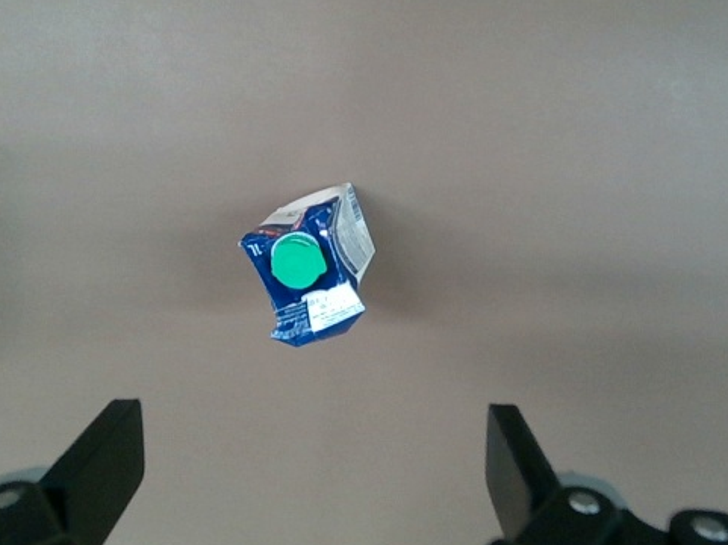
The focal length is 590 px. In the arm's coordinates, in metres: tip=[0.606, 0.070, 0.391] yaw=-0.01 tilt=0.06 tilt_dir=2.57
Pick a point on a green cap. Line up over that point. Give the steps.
Green cap: pixel (297, 255)
Going straight down, the gripper lands at: (362, 241)
Error right in the image ≈ -0.033 m
Error up in the image ≈ 0.015 m (measured in the arm's xy plane; from this camera angle, the point appears below the landing spot)
Image right, in the arm's axes = (cos(yaw), sin(yaw)) = (cos(-0.01), sin(-0.01)) = (1.000, -0.010)
Image up, in the arm's axes = (-sin(yaw), cos(yaw)) = (0.010, 1.000)
Move = error right × image right + error up × image up = -0.033 × (1.000, -0.010) + 0.015 × (0.010, 1.000) = (-0.033, 0.015) m
Goal = tip + move = (0.606, 0.070) + (-0.033, 0.015) = (0.573, 0.085) m
Length of the move = √((-0.033)² + 0.015²) = 0.036 m
Lined up to begin with (within 0.02 m)? 0.036 ≥ 0.02, so no
